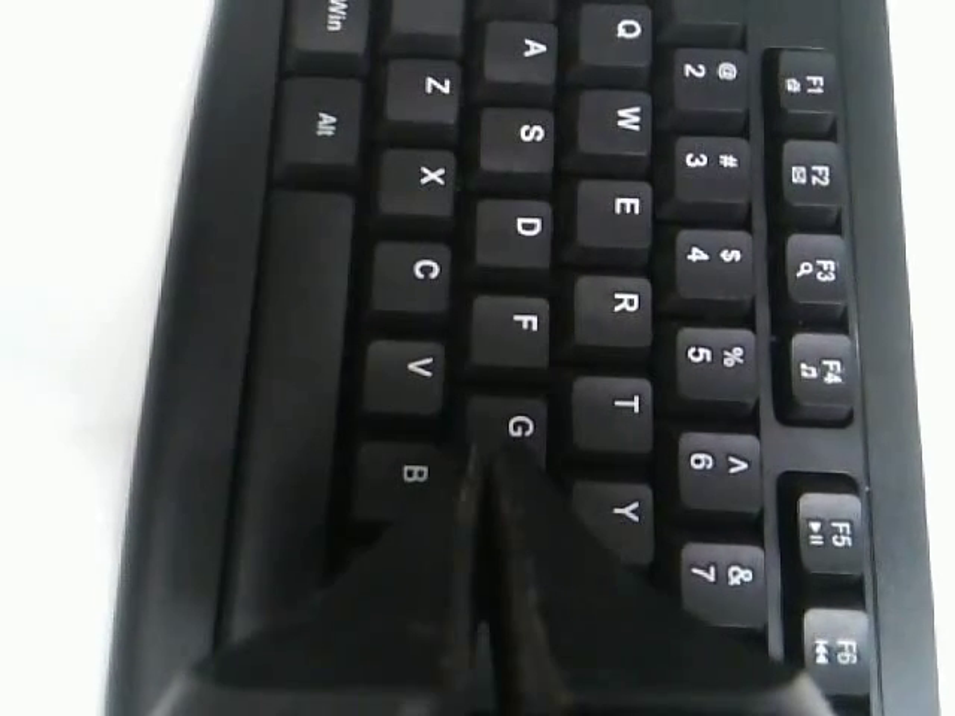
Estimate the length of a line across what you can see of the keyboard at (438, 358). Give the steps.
Actual span: about 14.4 cm
Opposite edges: (152, 358), (910, 358)
Span in pixels = 910 - 152 = 758 px
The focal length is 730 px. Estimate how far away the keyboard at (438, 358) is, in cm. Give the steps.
Depth = focal length * actual span / span in pixels = 730 * 14.4 / 758 = 13.9 cm
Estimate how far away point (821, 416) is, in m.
0.14
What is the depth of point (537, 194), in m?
0.14
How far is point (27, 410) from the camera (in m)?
0.15
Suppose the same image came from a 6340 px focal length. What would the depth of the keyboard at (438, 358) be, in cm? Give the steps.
Depth = focal length * actual span / span in pixels = 6340 * 14.4 / 758 = 120.4 cm
